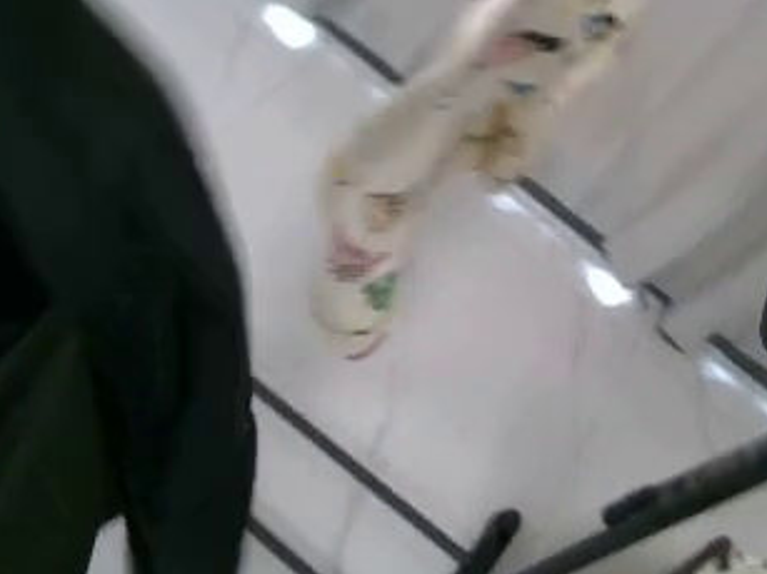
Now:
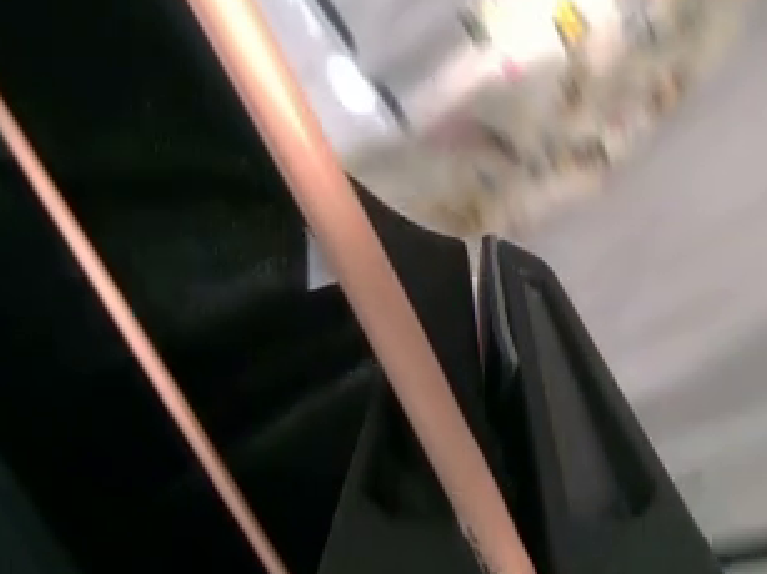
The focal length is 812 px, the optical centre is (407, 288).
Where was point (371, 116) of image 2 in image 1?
[314, 47]
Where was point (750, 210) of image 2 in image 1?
[741, 34]
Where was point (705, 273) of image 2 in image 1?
[709, 112]
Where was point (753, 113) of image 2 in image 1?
out of view
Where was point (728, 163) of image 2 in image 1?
out of view
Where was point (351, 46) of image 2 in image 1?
out of view
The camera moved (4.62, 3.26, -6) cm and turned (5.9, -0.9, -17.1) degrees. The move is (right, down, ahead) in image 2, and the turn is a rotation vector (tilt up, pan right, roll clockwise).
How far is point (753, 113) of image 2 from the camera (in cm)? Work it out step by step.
Same point in image 1: out of view, so can't triangulate
Estimated depth ≈ 125.3 cm
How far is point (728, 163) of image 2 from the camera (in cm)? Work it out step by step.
Same point in image 1: out of view, so can't triangulate
Estimated depth ≈ 130.5 cm
